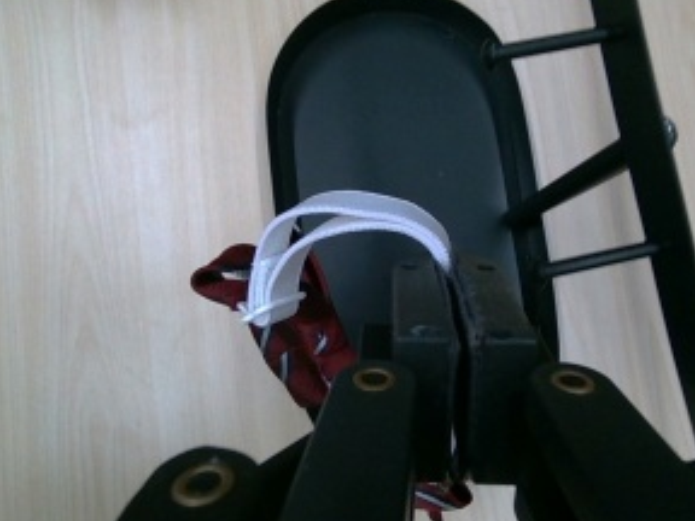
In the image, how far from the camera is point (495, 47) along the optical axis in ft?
0.489

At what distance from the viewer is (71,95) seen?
345 millimetres

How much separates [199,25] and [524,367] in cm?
34.5

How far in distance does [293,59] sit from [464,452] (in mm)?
308

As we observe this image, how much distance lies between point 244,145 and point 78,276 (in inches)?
5.08

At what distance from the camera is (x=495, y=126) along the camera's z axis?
13.17 inches

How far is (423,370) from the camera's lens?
7.8cm

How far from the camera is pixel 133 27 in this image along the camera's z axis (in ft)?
1.146

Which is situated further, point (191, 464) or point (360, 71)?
point (360, 71)

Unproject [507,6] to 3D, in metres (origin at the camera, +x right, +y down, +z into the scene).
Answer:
(0.110, -0.174, 0.347)

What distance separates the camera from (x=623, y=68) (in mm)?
151

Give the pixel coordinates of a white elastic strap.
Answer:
(346, 225)

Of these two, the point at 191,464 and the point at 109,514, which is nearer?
the point at 191,464

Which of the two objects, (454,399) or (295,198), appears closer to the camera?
(454,399)

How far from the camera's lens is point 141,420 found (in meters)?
0.325

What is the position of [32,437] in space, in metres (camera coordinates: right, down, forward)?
(-0.184, 0.105, 0.324)

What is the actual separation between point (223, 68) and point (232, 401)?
211mm

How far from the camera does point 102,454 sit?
1.060 feet
